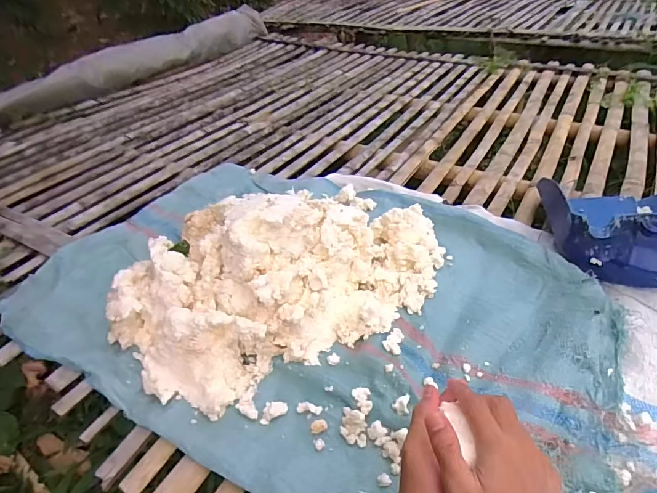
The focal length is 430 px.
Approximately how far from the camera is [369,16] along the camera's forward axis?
2587 millimetres

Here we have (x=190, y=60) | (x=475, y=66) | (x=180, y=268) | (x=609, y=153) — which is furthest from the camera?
(x=190, y=60)

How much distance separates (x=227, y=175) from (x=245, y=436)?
723 millimetres

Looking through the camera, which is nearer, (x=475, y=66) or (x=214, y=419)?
(x=214, y=419)

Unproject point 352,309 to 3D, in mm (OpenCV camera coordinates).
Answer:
(44, 112, 759)

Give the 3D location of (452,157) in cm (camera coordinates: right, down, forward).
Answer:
(35.3, -25.3, 120.0)

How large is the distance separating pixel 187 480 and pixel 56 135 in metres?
1.358

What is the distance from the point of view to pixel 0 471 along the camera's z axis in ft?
4.558

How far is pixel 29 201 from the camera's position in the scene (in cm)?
117.3

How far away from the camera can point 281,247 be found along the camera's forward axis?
0.721 metres

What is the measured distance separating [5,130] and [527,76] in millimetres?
1850

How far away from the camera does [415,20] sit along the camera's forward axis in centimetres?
250.3

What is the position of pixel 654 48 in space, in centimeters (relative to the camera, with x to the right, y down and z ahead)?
(135.7, -82.0, 170.2)

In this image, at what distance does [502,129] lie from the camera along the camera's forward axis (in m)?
1.302

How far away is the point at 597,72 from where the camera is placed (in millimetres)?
1498

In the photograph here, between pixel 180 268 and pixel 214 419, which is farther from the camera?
pixel 180 268

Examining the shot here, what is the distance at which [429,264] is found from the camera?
80.2cm

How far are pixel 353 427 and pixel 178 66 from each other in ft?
5.800

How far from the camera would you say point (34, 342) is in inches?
30.97

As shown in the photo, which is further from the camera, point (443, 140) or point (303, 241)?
point (443, 140)

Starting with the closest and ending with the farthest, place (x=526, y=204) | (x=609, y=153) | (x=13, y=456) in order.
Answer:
(x=526, y=204) < (x=609, y=153) < (x=13, y=456)

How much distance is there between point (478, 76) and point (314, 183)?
0.930 meters

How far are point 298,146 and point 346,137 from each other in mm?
153
